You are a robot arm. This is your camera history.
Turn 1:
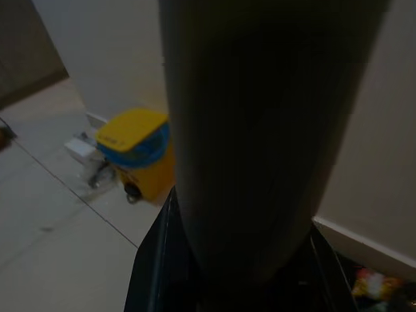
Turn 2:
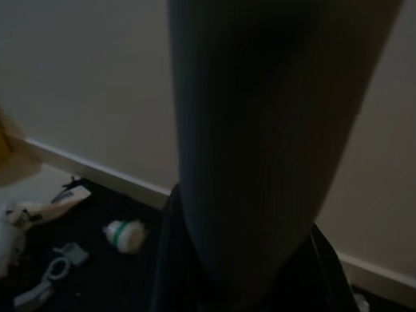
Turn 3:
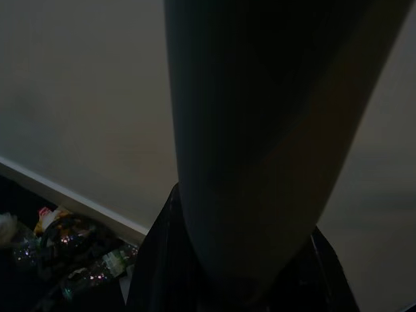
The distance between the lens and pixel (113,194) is sixty-two centimetres.
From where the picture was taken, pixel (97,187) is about sixty-four centimetres away.
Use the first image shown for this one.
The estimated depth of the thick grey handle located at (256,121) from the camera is five centimetres.
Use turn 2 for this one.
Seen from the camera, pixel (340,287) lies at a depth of seven centimetres.
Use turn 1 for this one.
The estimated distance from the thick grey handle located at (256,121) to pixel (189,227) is three centimetres.
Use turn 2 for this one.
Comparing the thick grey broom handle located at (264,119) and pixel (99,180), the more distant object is pixel (99,180).
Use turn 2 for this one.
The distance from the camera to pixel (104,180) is ninety-two centimetres.
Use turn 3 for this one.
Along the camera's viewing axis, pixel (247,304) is seven centimetres out.
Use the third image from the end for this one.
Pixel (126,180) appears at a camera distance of one hundred three centimetres.
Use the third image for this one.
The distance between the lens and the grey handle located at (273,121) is five centimetres.
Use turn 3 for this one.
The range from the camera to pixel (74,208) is seventy-three centimetres.
